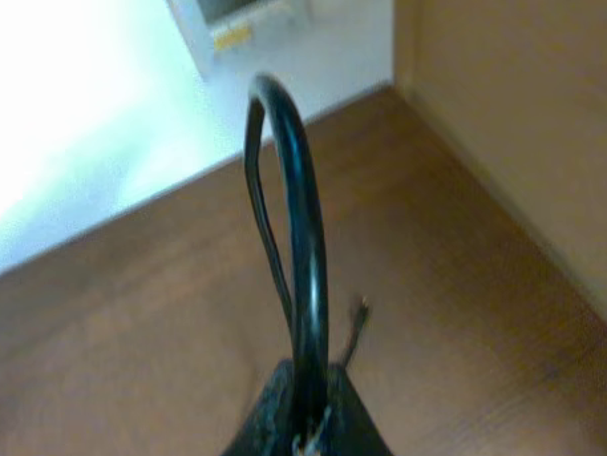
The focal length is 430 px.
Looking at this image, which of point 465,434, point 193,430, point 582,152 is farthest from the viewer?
point 193,430

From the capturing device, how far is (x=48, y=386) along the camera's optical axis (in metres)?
0.47

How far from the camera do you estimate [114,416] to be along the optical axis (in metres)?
0.44

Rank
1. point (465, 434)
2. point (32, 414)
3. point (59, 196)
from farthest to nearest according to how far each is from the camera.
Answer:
point (59, 196) > point (32, 414) > point (465, 434)

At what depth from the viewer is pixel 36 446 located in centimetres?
43.9

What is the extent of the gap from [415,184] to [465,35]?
17.0 centimetres

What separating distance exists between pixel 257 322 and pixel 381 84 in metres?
0.36

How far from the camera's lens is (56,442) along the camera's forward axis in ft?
1.44

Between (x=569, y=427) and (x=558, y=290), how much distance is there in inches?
5.11

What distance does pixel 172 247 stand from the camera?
1.714ft

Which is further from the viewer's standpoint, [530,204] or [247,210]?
[247,210]

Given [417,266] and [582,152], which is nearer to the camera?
[582,152]

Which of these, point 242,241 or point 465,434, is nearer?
point 465,434

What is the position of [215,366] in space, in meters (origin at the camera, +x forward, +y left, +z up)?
(0.450, 0.091, -0.143)

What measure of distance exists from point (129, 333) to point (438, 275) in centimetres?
34.4

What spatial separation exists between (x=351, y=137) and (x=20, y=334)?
1.504 feet

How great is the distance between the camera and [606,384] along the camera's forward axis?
15.29 inches

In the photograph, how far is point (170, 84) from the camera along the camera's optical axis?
1.467 feet

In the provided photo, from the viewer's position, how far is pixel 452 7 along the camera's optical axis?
0.43 m

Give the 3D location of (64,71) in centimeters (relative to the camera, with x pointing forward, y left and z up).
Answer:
(38.8, 21.3, 14.0)

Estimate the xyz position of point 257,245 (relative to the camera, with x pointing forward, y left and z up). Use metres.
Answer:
(0.508, 0.054, -0.020)

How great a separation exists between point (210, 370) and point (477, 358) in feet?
0.88

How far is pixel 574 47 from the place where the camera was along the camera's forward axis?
32.0 centimetres
